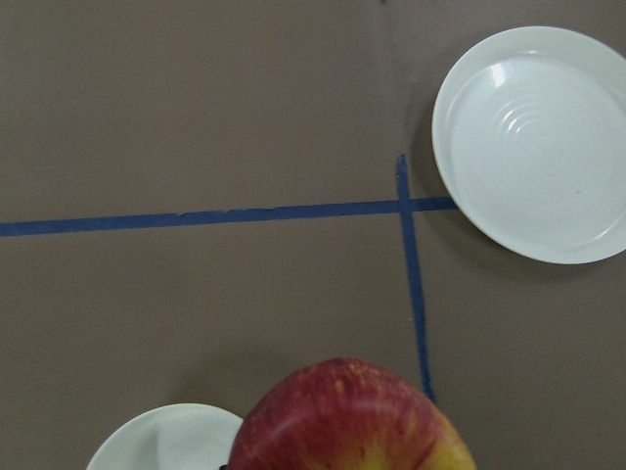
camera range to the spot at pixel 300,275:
33.2 centimetres
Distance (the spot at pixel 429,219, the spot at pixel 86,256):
25.3 centimetres
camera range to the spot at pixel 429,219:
34.4 centimetres
